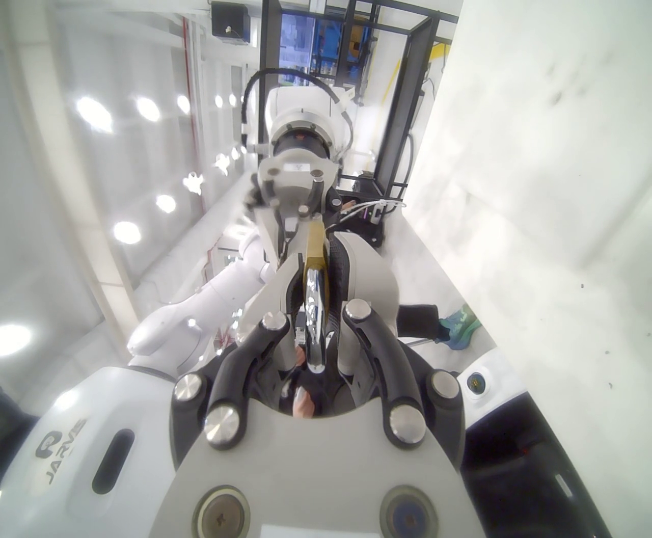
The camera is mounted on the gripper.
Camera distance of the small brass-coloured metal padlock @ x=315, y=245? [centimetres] 11.5 cm
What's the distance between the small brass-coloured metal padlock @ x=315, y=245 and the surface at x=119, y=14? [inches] 194.7 in
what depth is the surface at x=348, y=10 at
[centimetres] 93.5 cm
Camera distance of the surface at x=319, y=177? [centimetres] 20.7 cm
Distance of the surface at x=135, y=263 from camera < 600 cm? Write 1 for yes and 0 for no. 1
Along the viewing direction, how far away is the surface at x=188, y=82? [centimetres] 419.3 cm
